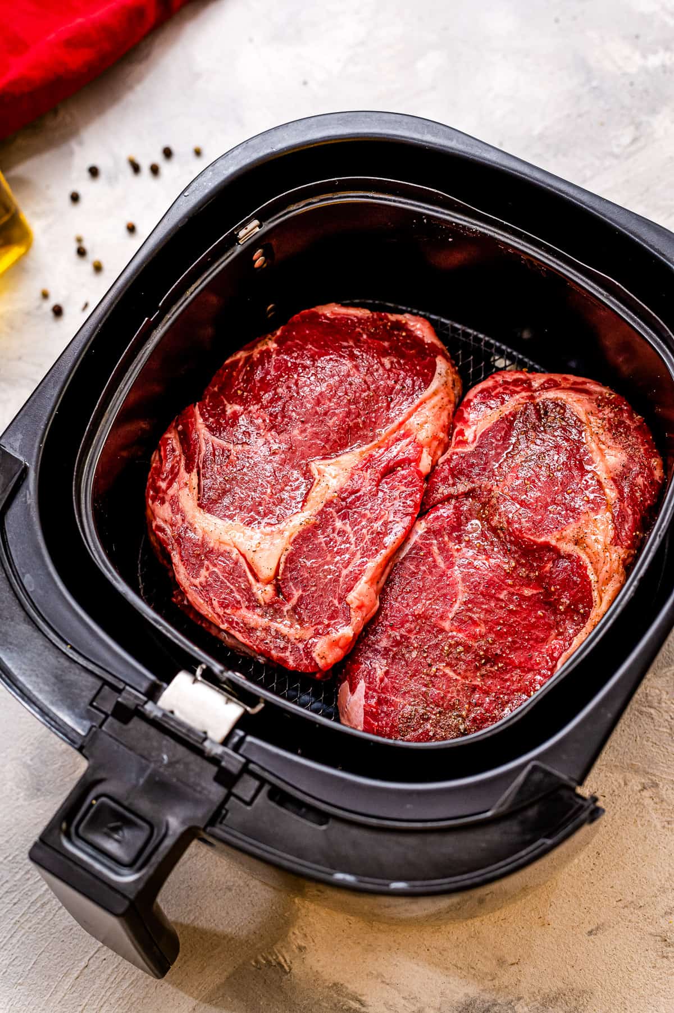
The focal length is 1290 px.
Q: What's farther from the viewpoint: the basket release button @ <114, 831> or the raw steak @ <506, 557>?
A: the raw steak
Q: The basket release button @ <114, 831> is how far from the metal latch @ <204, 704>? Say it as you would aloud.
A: five centimetres
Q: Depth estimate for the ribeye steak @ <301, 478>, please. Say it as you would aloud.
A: fifty-three centimetres
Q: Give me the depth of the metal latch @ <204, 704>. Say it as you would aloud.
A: forty-five centimetres
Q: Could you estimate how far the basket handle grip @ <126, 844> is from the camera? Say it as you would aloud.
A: forty-three centimetres
